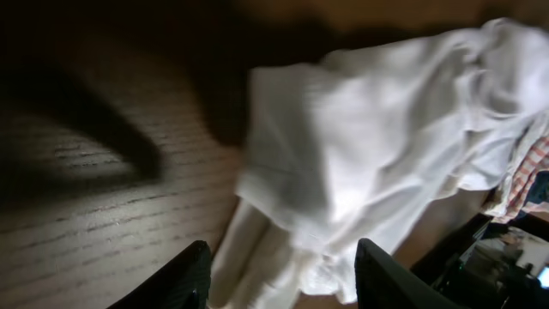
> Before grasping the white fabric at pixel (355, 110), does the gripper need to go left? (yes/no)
no
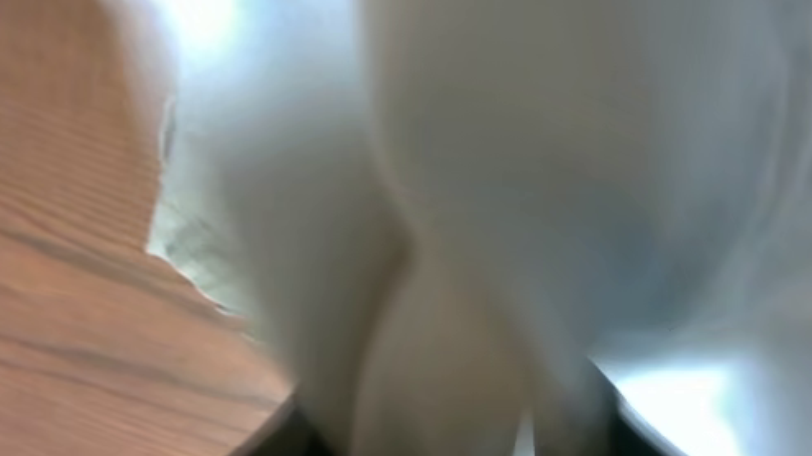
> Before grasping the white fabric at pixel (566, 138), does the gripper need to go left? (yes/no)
no
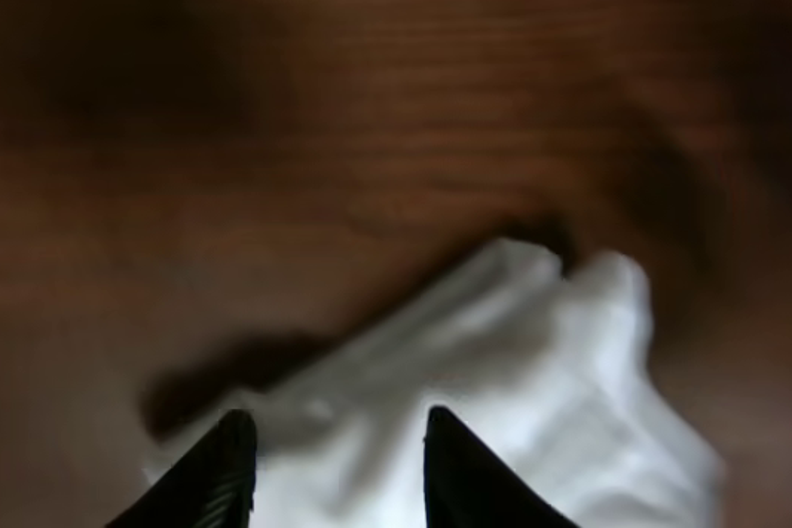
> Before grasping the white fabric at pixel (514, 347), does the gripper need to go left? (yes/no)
no
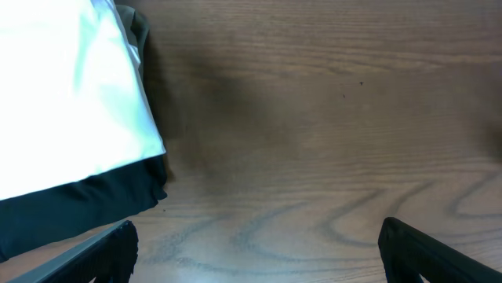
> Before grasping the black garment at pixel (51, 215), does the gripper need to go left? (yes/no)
yes
